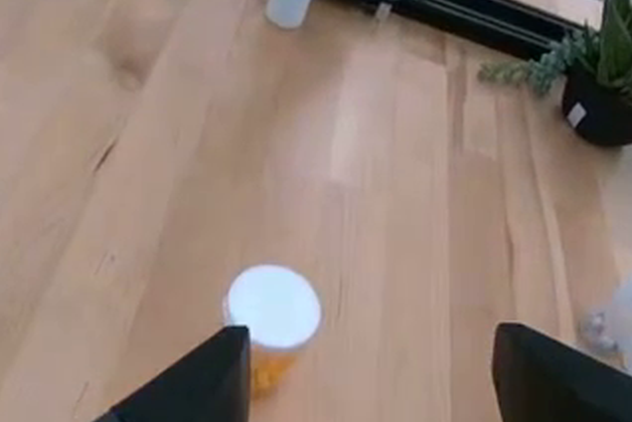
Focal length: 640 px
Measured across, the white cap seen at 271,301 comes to 45 millimeters.
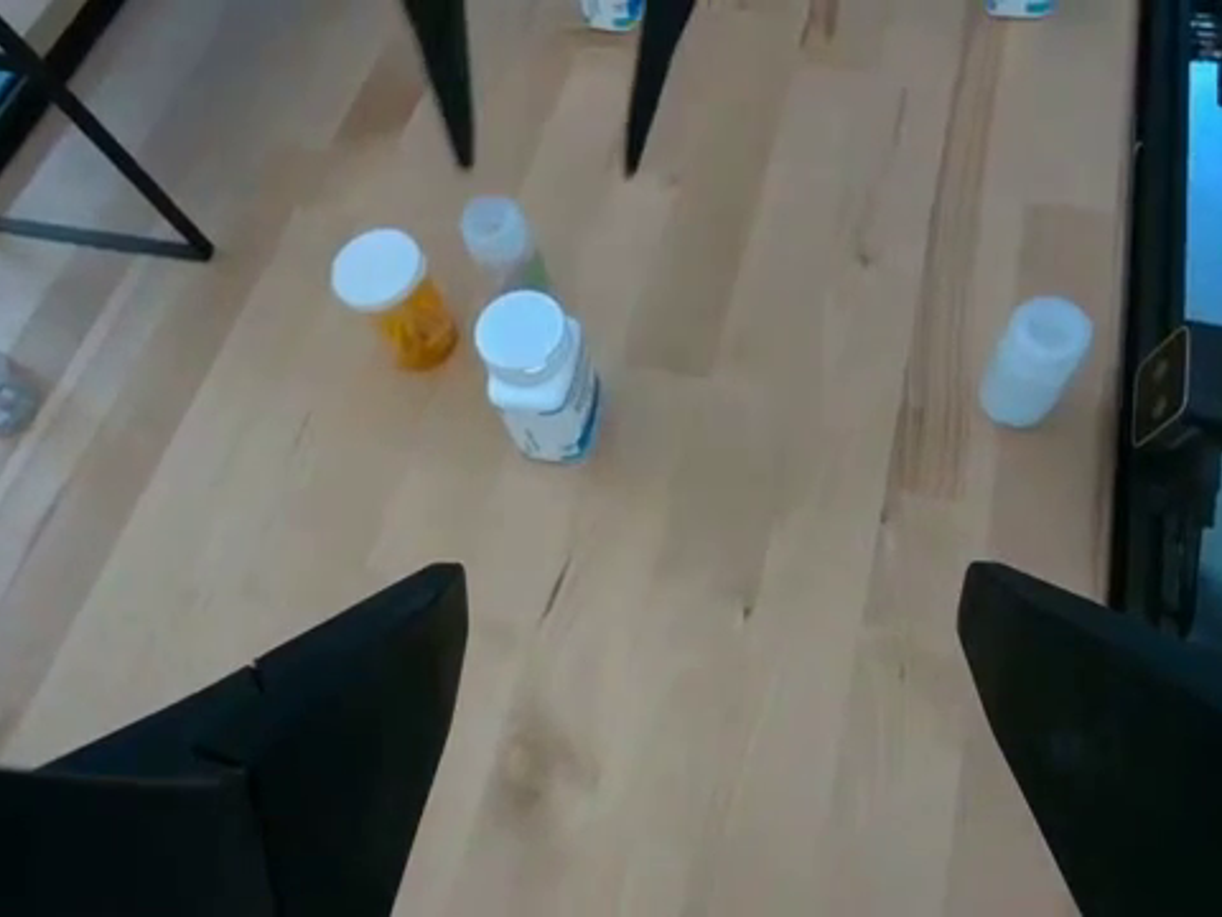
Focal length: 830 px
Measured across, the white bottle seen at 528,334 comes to 48 millimeters.
